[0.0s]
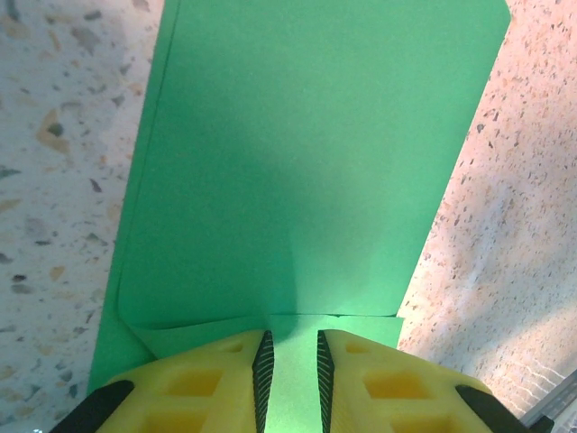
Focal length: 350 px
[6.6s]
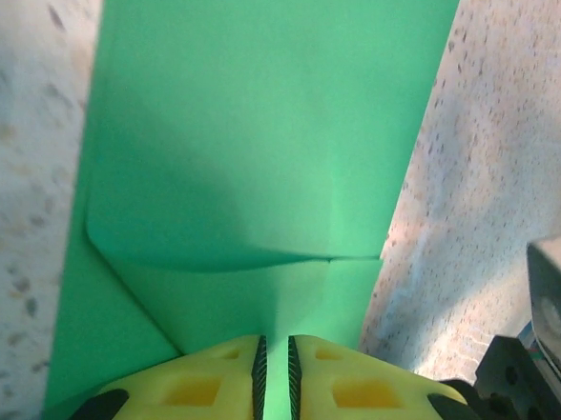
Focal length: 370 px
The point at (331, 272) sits 10.9cm from the camera.
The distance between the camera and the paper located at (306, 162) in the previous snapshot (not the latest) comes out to 8.3cm.
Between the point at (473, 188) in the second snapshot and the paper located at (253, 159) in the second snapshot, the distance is 14.3cm.
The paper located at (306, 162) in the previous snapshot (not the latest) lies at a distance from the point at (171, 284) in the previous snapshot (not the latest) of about 4.0cm.
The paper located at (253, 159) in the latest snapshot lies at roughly 7.8cm from the camera.
